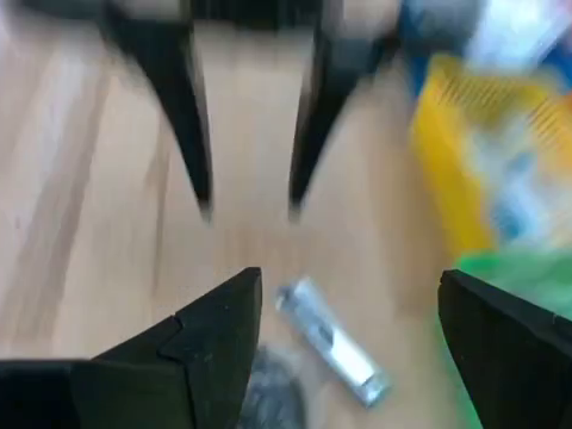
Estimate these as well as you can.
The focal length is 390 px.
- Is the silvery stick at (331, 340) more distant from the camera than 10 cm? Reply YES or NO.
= YES
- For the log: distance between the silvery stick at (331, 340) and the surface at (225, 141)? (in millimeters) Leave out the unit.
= 161
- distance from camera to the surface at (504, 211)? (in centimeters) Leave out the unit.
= 18.9
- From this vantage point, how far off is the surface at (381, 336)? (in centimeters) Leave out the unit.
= 22.5
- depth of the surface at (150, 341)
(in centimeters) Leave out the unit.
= 6.6
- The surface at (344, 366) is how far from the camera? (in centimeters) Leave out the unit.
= 20.4
